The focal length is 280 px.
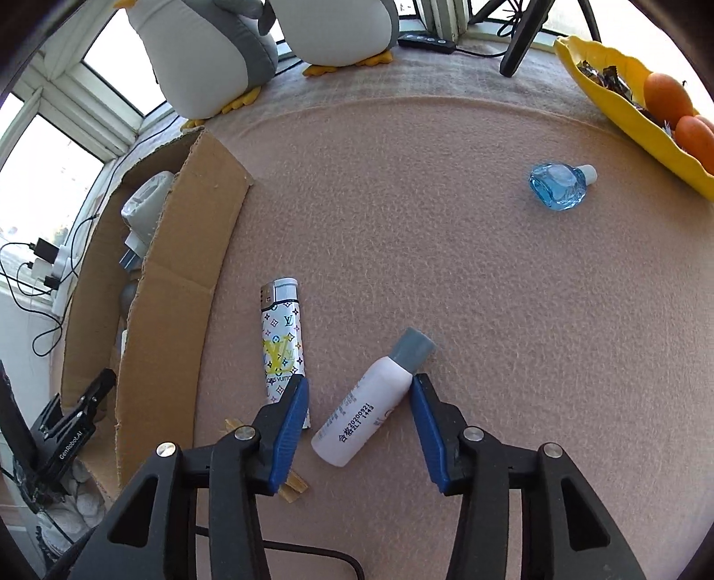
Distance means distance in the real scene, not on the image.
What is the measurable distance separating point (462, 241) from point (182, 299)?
16.2 cm

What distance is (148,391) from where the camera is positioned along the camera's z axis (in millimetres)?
115

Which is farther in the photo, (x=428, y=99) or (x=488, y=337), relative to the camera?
(x=428, y=99)

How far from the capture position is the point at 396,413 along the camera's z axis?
124mm

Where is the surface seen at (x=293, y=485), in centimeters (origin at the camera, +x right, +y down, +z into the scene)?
(-3.3, 8.9, 11.7)

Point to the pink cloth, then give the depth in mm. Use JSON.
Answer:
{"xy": [469, 277], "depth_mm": 130}

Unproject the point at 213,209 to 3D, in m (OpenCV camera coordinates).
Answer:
(-0.095, -0.067, 0.156)

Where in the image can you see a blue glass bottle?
(558, 184)

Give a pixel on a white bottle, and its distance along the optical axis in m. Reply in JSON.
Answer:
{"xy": [364, 408], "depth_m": 0.110}

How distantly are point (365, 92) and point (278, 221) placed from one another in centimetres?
15.4

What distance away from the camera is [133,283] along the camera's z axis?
20.8cm

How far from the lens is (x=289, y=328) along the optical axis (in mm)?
139

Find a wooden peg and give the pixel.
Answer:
(292,482)

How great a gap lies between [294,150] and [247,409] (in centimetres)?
19.2

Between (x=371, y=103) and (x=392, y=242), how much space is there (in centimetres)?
14.2

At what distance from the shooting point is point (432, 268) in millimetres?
137

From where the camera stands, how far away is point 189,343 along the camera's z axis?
14.8 centimetres

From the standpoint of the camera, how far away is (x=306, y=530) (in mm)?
118

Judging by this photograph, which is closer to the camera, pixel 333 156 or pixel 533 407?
pixel 533 407

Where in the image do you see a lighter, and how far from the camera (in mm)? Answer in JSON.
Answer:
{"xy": [280, 341], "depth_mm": 138}

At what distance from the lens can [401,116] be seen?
0.561 ft
